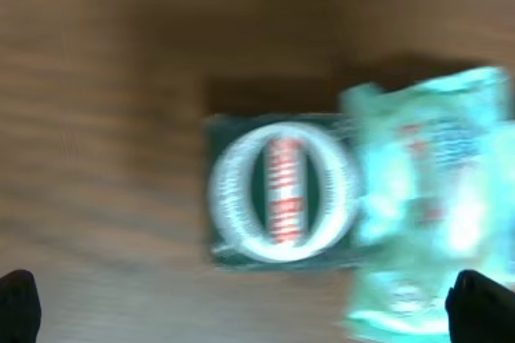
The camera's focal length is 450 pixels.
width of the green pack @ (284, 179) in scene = 2.4 inches.
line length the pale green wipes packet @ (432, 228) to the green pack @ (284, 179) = 2.4 inches.
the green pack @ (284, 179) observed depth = 7.2 inches.
